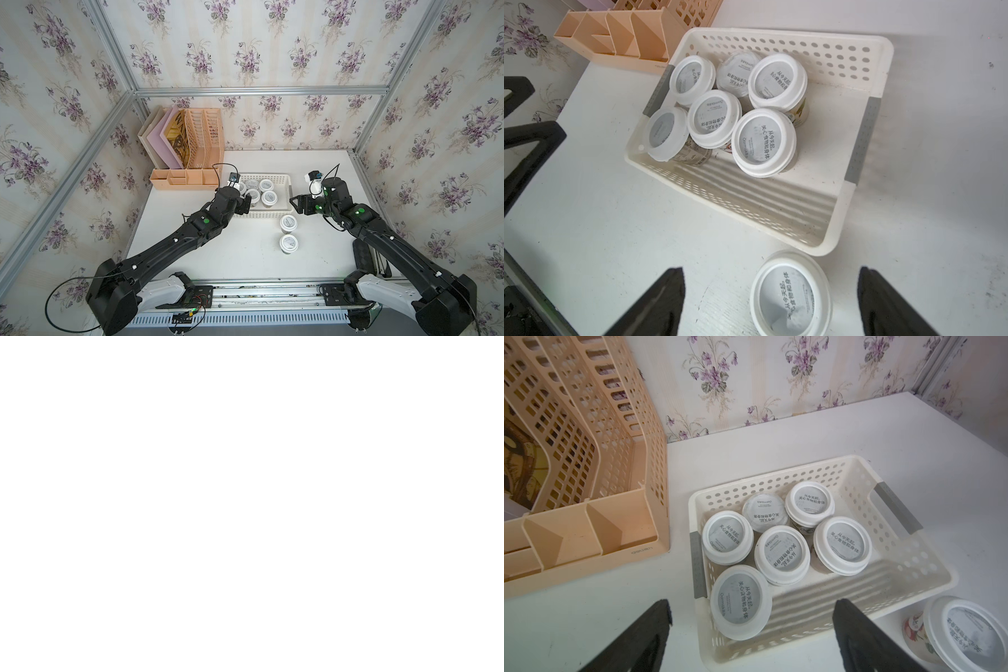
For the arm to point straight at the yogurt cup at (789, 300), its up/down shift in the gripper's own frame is 12 cm down.
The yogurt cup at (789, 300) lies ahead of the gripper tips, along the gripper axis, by 7 cm.
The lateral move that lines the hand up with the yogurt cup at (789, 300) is 2 cm right.
